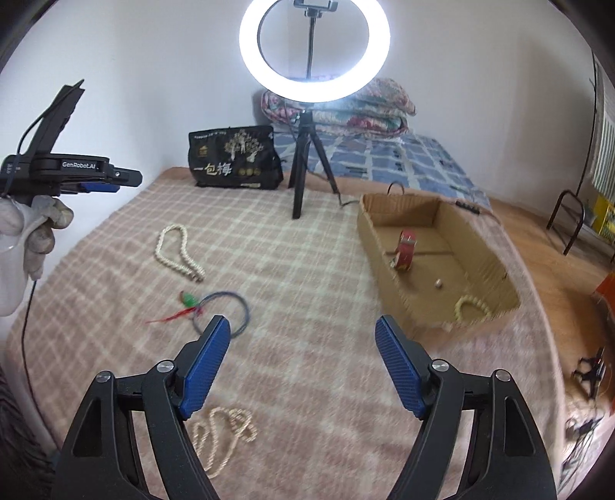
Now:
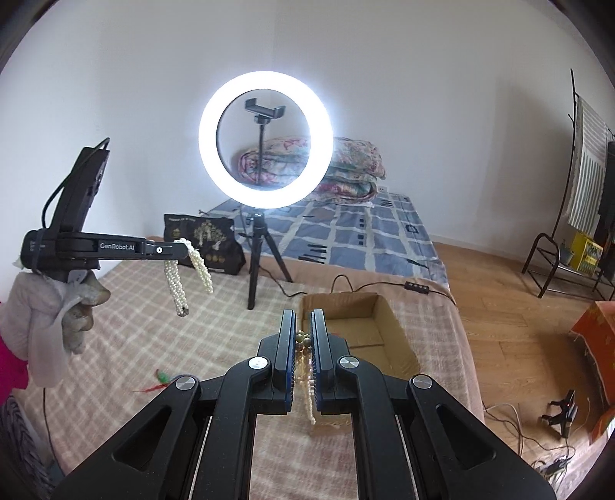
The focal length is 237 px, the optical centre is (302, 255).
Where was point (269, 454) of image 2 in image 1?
[348, 390]
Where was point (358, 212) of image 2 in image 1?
[390, 145]
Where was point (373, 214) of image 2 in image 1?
[405, 148]
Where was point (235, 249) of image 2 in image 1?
[272, 162]
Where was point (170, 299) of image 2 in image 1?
[197, 216]
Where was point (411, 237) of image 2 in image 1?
[447, 170]
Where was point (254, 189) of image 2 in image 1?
[302, 82]
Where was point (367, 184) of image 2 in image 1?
[397, 119]
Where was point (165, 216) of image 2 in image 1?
[190, 135]
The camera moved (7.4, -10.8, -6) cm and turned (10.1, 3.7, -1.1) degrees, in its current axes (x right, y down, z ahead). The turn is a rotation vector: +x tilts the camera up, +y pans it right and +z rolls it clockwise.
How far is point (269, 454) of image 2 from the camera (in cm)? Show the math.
In image 1: (348, 390)
Lens distortion: too large to triangulate
Estimated depth ~ 23.5 cm
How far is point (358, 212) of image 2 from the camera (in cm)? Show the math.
In image 1: (390, 145)
Lens distortion: too large to triangulate
Estimated depth ~ 108.9 cm
